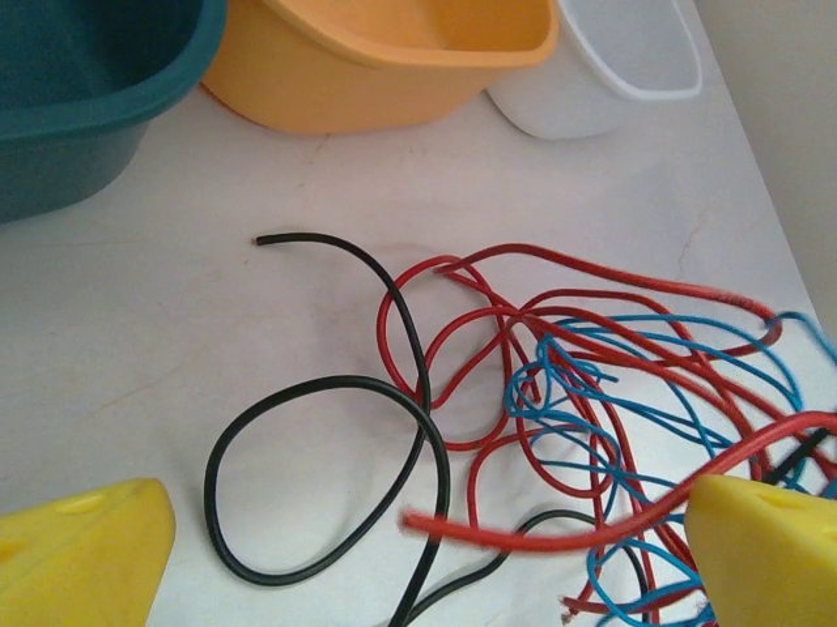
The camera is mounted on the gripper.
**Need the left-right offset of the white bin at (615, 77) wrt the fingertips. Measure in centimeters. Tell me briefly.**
My estimate is 9.1 cm to the right.

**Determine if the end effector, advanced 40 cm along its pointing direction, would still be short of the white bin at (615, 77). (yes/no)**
no

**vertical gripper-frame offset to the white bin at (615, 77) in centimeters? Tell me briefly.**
Offset is 6.8 cm up.

